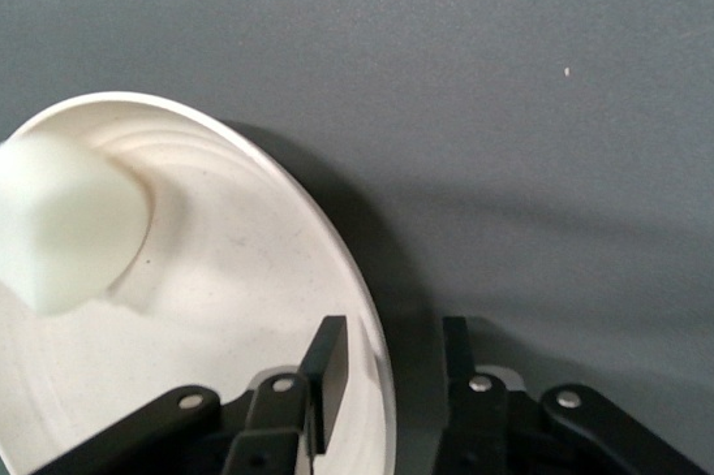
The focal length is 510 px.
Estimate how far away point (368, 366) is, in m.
0.167
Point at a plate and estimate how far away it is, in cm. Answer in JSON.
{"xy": [257, 251], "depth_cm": 17.6}
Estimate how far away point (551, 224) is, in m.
0.151
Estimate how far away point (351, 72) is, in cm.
16.6
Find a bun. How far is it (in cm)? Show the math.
Pixel: (61, 225)
Opposite edges: (72, 142), (72, 309)
Size in the image = 309 − 142 = 167 px
Physical size ≈ 5.5 cm
Depth = focal length × physical size ÷ size in the image = 510 × 5.5 ÷ 167 = 16.8 cm
